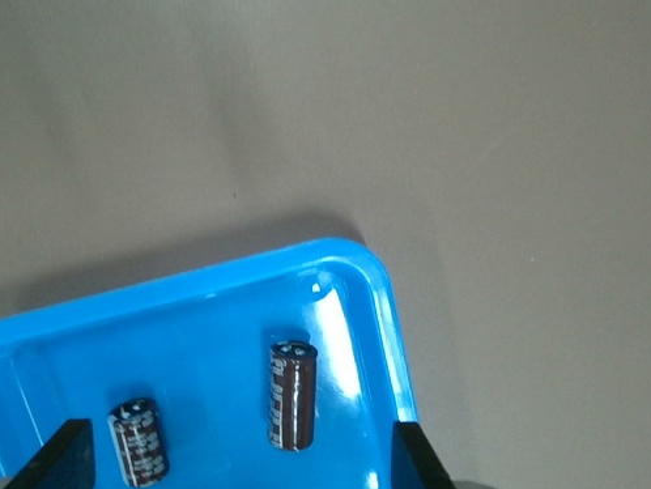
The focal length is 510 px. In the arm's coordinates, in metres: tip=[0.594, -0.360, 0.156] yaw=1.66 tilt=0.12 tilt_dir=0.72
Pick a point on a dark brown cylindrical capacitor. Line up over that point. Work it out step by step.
Dark brown cylindrical capacitor: at (292, 356)
Where the gripper would land: (240, 309)
Error right in the image ≈ 0.029 m
Error up in the image ≈ -0.022 m
Image right, in the arm's axes = (cos(yaw), sin(yaw)) = (cos(1.66), sin(1.66)) = (-0.089, 0.996)
Image up, in the arm's axes = (-sin(yaw), cos(yaw)) = (-0.996, -0.089)
Move = error right · image right + error up · image up = 0.029 · (-0.089, 0.996) + (-0.022) · (-0.996, -0.089) = (0.019, 0.031) m
Goal = tip + move = (0.594, -0.360) + (0.019, 0.031) = (0.613, -0.329) m
Distance to move = √(0.019² + 0.031²) = 0.036 m
Lined up before the move (within 0.02 m)? 0.036 ≥ 0.02, so no
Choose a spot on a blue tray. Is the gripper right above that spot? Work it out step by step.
Blue tray: at (184, 339)
Where the gripper would land: (240, 309)
Error right in the image ≈ -0.037 m
Error up in the image ≈ -0.019 m
Image right, in the arm's axes = (cos(yaw), sin(yaw)) = (cos(1.66), sin(1.66)) = (-0.089, 0.996)
Image up, in the arm's axes = (-sin(yaw), cos(yaw)) = (-0.996, -0.089)
Move = error right · image right + error up · image up = -0.037 · (-0.089, 0.996) + (-0.019) · (-0.996, -0.089) = (0.022, -0.035) m
Goal = tip + move = (0.594, -0.360) + (0.022, -0.035) = (0.616, -0.395) m
Distance to move = √(0.022² + (-0.035)²) = 0.041 m
Lined up (within 0.02 m)? 0.041 ≥ 0.02, so no
